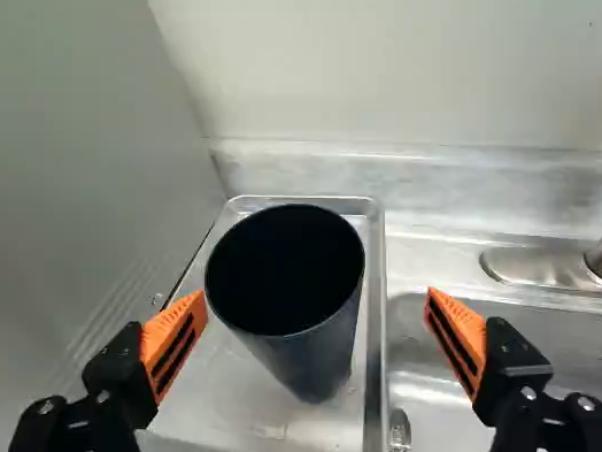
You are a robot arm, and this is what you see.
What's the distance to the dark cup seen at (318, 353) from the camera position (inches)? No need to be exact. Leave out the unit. 6
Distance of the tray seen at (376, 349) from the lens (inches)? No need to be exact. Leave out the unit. 11
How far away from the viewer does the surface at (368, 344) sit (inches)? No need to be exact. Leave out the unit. 11
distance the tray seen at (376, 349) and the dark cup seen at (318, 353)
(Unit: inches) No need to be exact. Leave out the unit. 6
